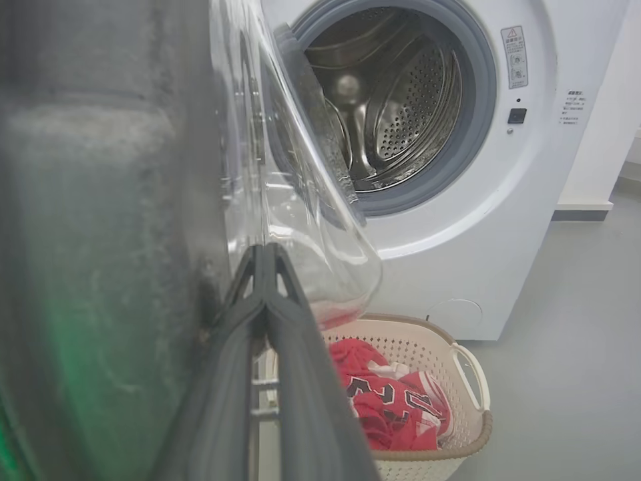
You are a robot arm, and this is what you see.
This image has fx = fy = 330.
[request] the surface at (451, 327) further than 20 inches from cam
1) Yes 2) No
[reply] 1) Yes
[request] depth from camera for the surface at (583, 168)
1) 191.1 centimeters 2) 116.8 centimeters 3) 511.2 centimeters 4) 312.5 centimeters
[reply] 2) 116.8 centimeters
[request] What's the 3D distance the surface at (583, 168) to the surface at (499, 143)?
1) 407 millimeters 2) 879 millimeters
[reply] 2) 879 millimeters
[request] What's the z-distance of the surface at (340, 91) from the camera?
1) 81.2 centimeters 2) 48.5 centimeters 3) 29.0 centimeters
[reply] 1) 81.2 centimeters
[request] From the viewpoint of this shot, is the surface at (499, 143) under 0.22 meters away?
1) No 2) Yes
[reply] 1) No
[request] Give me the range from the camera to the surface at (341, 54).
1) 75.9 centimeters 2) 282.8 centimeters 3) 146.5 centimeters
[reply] 1) 75.9 centimeters
